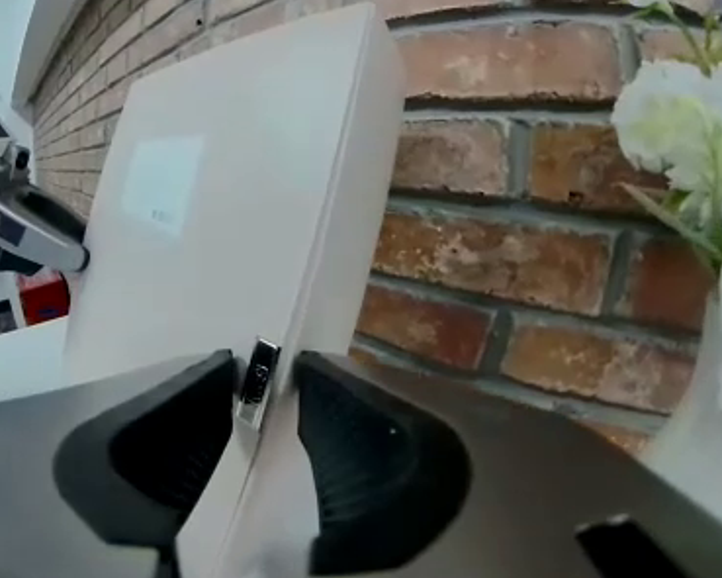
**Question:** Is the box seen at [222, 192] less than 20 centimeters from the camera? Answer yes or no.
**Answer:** yes

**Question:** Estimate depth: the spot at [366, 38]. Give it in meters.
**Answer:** Approximately 0.103 meters.

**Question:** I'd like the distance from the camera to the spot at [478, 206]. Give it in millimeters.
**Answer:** It's 189 millimeters away.

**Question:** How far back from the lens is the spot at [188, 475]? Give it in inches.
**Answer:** The spot at [188, 475] sits about 3.3 inches away.

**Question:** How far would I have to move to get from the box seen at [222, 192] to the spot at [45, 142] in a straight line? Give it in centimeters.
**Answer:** It's about 154.6 centimeters.

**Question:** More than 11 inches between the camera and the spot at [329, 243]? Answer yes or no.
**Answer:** no

